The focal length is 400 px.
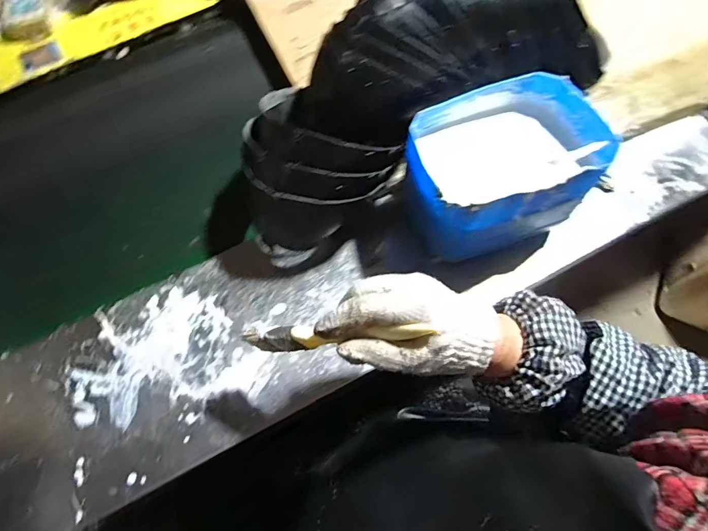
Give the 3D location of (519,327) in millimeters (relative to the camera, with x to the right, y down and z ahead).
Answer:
(131, 50, 334)

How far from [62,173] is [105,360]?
0.999 feet

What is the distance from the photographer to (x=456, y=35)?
45.5cm

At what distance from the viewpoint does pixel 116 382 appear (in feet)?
1.425

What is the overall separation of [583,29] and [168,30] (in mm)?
637

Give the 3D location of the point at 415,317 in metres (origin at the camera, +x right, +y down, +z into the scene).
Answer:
(0.043, 0.038, 0.296)

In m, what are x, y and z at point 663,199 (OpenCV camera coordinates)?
(0.397, -0.085, 0.556)

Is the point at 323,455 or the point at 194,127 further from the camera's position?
the point at 194,127

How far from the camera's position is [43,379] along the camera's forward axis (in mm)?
434

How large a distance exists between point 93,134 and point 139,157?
0.232 ft

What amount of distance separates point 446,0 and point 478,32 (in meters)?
0.050

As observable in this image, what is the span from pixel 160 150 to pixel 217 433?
19.08 inches

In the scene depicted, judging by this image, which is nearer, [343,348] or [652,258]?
[343,348]

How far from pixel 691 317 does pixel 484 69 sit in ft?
3.751

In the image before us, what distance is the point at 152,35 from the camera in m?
0.678

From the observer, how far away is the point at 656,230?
1.585 metres

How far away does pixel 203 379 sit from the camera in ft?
1.436

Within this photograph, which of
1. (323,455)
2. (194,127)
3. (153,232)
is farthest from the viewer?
(194,127)

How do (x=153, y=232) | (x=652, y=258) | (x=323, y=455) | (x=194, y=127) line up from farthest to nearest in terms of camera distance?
(x=652, y=258) → (x=194, y=127) → (x=153, y=232) → (x=323, y=455)

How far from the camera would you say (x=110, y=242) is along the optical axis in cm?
58.5

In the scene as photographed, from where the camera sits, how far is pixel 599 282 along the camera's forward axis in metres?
1.729

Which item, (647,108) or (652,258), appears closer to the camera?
(647,108)

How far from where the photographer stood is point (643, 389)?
0.313 metres
